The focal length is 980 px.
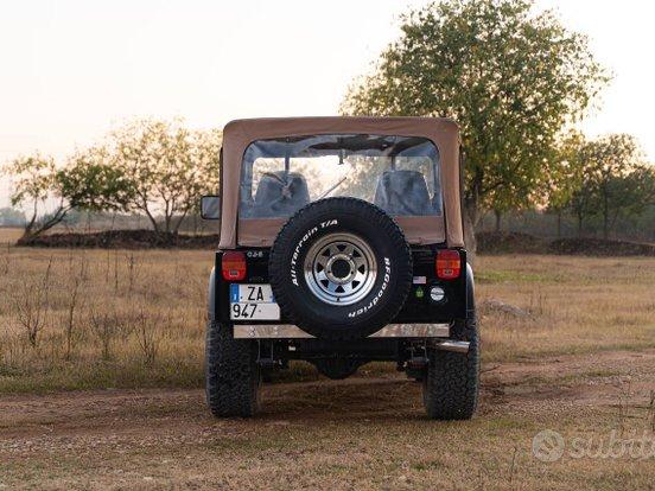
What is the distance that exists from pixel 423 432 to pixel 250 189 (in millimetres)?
2370

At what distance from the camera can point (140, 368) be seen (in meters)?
10.6

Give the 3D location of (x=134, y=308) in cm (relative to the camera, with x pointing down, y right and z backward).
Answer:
(100, -303, -1546)

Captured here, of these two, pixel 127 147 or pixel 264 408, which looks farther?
pixel 127 147

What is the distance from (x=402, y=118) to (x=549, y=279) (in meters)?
22.9

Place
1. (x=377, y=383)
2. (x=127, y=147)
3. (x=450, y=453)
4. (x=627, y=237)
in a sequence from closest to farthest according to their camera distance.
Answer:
(x=450, y=453), (x=377, y=383), (x=127, y=147), (x=627, y=237)

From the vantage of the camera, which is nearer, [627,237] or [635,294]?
[635,294]

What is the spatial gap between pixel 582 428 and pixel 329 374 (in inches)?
80.2

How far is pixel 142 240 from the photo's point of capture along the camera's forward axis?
5207cm

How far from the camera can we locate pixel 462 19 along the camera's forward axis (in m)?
27.5

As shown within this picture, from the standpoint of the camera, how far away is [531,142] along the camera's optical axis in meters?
27.5

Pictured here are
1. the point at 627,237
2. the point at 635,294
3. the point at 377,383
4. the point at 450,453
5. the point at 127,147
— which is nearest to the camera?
the point at 450,453

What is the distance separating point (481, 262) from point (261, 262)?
34.7m

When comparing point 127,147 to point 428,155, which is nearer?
point 428,155

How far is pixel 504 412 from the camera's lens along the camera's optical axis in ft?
27.9

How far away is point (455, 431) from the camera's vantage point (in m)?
7.39

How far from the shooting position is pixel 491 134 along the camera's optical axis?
27192mm

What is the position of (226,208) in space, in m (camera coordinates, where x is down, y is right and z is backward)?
(-0.30, -0.81, -7.87)

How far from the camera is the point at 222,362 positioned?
303 inches

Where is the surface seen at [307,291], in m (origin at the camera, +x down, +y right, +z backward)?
(0.32, -0.14, -6.86)

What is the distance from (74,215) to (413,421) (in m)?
57.2

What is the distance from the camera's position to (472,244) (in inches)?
1059

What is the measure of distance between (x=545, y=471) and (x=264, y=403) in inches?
139
